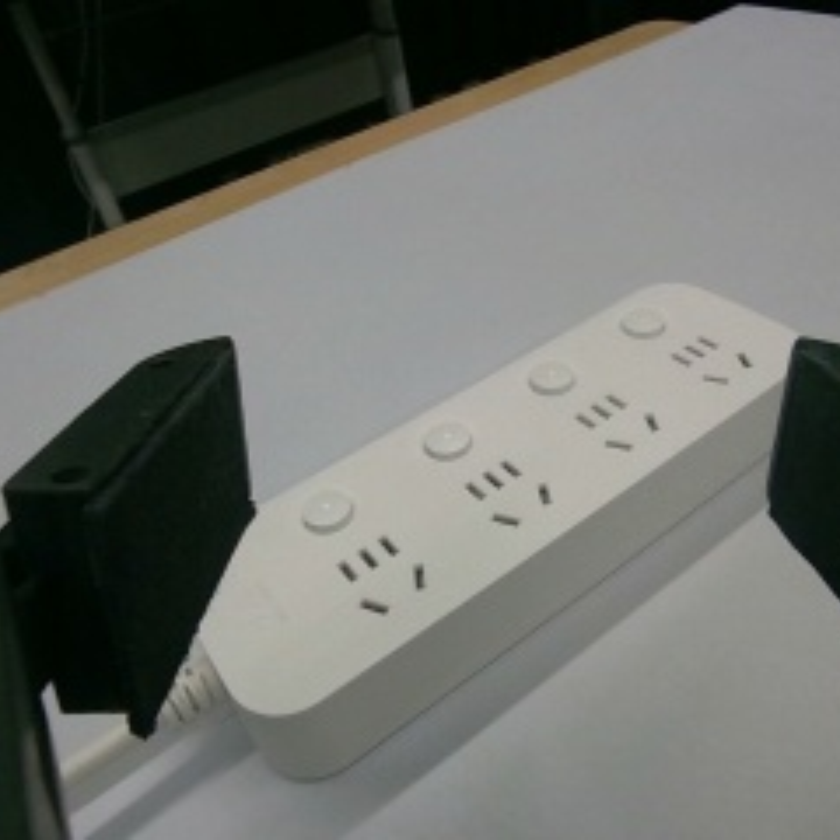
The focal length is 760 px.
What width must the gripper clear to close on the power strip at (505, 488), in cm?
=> The power strip at (505, 488) has a width of 7.3 centimeters.
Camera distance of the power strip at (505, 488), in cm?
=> The power strip at (505, 488) lies at roughly 21.7 centimeters from the camera.
